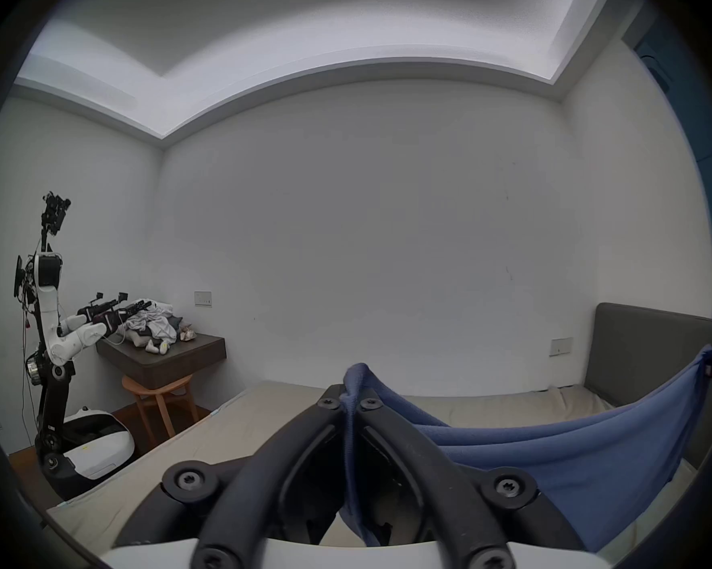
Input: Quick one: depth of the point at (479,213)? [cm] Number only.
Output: 98.0
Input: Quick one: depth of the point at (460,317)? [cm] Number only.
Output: 101.3
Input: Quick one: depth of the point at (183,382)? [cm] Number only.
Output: 89.7
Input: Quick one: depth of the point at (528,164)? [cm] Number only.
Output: 90.3
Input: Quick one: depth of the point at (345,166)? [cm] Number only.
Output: 109.4
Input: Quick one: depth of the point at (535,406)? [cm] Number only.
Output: 78.6
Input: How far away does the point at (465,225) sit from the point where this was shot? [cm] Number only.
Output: 99.5
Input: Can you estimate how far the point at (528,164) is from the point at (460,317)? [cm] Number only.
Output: 93.3
